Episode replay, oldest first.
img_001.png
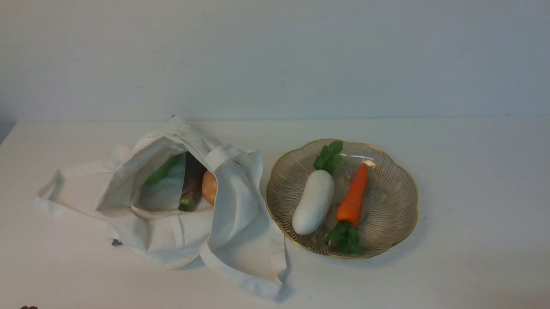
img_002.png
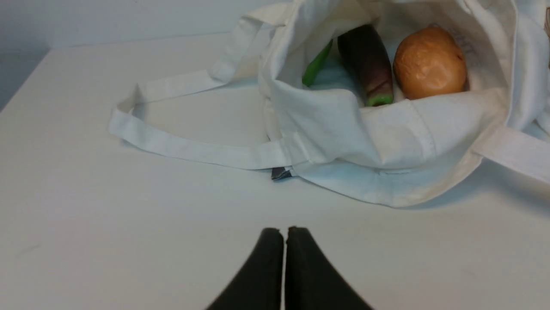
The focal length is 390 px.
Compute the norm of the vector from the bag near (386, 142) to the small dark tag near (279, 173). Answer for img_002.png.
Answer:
3.5 inches
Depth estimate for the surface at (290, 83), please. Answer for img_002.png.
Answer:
11.3 inches
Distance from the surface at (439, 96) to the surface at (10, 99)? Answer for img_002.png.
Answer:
18.5 inches
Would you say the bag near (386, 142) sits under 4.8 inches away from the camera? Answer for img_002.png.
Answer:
no
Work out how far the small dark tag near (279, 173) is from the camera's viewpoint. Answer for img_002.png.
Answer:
12.6 inches
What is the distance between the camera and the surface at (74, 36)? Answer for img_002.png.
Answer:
21.1 inches
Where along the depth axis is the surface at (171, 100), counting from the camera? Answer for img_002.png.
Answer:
16.5 inches
